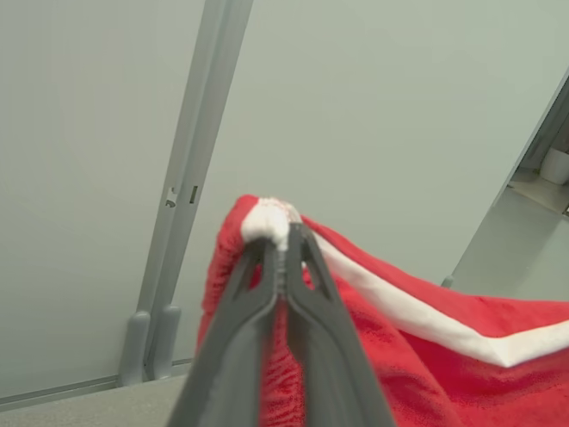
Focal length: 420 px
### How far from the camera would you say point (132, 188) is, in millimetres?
606mm

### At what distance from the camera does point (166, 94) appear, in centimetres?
57cm

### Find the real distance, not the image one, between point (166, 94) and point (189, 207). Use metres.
0.19m

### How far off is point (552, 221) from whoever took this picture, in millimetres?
3695mm

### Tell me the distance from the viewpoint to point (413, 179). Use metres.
0.97m

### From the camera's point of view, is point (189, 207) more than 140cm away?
nope

